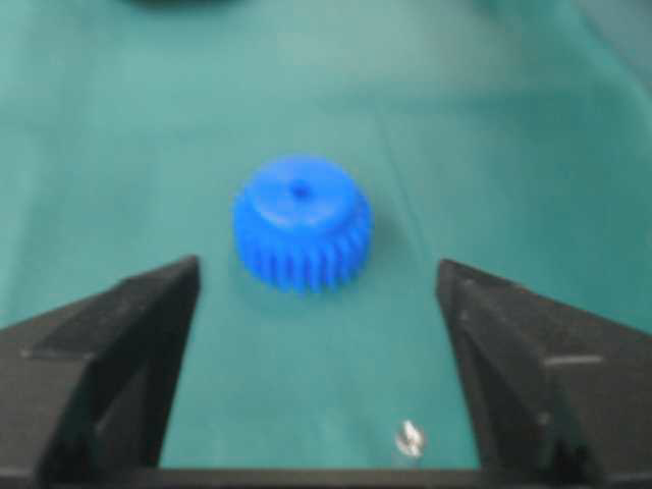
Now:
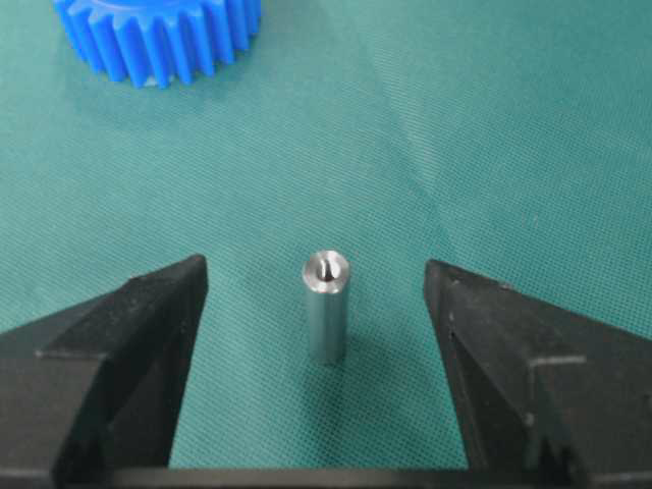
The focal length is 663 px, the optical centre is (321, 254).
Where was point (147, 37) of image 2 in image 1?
[297, 261]
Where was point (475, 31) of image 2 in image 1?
[516, 273]
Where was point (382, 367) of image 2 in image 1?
out of view
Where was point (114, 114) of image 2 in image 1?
[266, 307]
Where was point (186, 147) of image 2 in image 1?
[314, 335]
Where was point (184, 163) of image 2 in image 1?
[312, 347]
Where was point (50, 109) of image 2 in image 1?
[223, 298]
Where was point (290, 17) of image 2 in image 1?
[388, 250]
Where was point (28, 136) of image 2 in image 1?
[208, 315]
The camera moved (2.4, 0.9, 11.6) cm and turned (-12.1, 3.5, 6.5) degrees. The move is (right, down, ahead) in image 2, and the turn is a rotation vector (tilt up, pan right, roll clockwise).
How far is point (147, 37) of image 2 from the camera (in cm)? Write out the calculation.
In image 1: (297, 261)
Lens distortion: small
With the camera's turn undone = (297, 261) rotated by (12.1, -3.5, -6.5) degrees = (248, 124)
Parallax in x = 248 - 147 = 101 px
Pixels from centre = 248 - 321 = -73 px
Depth = (focal length × move right - pixels from centre × move ahead) / parallax = (663 × 2.4 - (-73) × 11.6) / 101 = (1591.2 - (-846.8)) / 101 = 2438 / 101 = 24.1 cm
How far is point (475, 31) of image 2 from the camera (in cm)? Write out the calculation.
In image 1: (516, 273)
Lens distortion: small
With the camera's turn undone = (516, 273) rotated by (12.1, -3.5, -6.5) degrees = (469, 112)
Parallax in y = 112 - 31 = 81 px
Pixels from centre = 112 - 254 = -142 px
Depth = (focal length × move down - pixels from centre × move ahead) / parallax = (663 × 0.9 - (-142) × 11.6) / 81 = (596.7 - (-1647.2)) / 81 = 2243.9 / 81 = 27.7 cm
